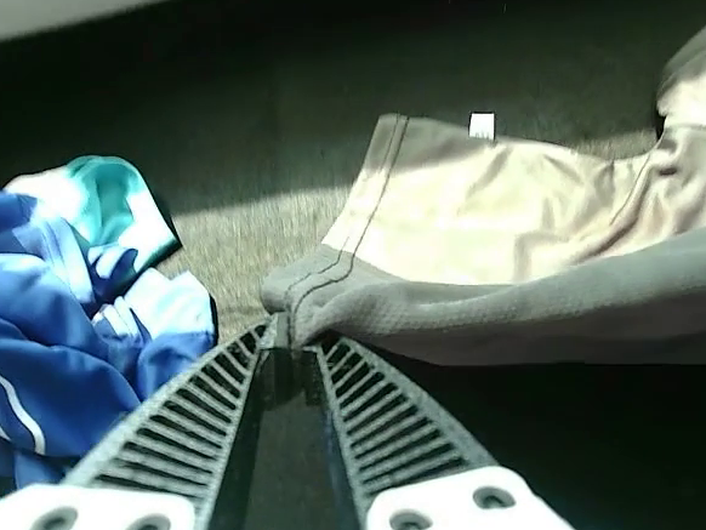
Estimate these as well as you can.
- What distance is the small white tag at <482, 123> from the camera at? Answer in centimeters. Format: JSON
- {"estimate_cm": 36.5}
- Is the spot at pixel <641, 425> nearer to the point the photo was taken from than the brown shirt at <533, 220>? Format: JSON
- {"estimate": true}
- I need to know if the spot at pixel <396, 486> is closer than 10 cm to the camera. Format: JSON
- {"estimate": true}
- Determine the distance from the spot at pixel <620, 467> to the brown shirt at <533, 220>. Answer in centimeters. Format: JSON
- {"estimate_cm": 13.9}
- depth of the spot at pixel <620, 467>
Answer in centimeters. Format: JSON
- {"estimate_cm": 27.5}
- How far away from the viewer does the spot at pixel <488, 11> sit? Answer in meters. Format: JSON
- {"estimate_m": 0.399}
